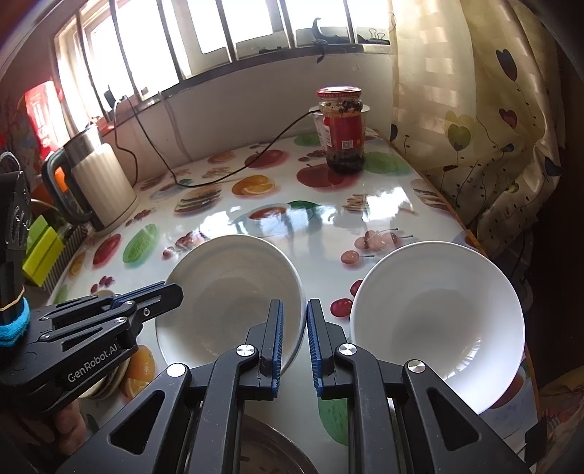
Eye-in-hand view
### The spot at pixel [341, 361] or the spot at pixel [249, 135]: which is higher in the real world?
the spot at pixel [341, 361]

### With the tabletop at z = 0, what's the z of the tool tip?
about 61mm

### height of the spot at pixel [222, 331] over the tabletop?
about 31mm

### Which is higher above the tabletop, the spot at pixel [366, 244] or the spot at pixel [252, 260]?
the spot at pixel [252, 260]

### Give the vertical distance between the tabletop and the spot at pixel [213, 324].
about 35mm

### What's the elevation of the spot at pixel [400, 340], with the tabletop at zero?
about 24mm

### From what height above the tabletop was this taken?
about 178mm

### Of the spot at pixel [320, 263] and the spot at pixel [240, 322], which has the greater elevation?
the spot at pixel [240, 322]

